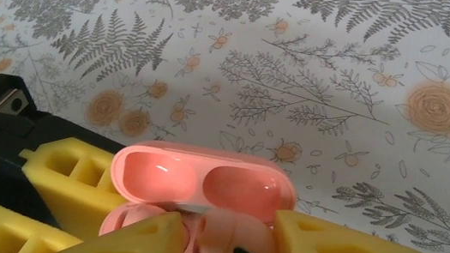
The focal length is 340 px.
Input: To grab the coral-pink charging case at <153, 172>, should the gripper move toward the left or right side of the image?
a. right
b. left
Output: b
Input: Where should a robot be, right or left of the coral-pink charging case at <153, 172>, to push it away from the side edge of the picture it's nearest?
a. left
b. right
Output: a
